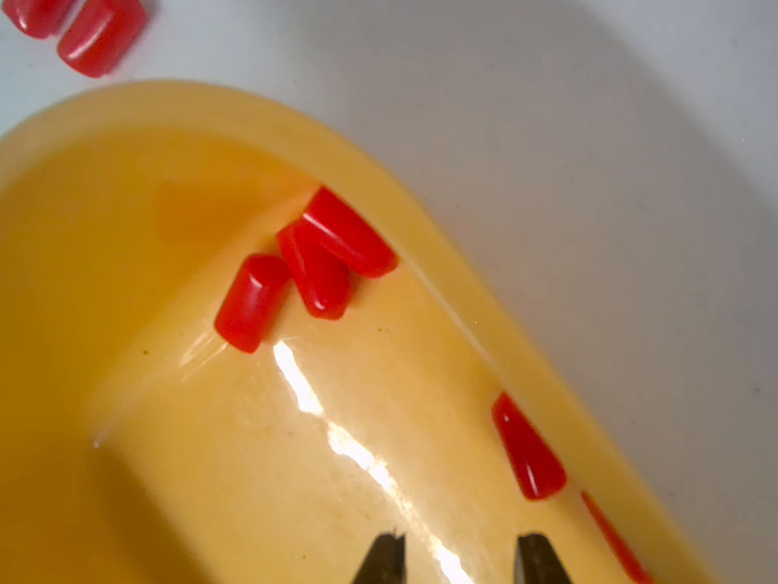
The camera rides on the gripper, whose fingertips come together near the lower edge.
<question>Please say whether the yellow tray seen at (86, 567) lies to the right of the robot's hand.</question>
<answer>no</answer>
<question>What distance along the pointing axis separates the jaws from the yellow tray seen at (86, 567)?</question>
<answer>Roughly 2.3 centimetres ahead of the tips.</answer>
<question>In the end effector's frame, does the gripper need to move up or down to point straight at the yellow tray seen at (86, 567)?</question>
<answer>It's down in the gripper's frame.</answer>
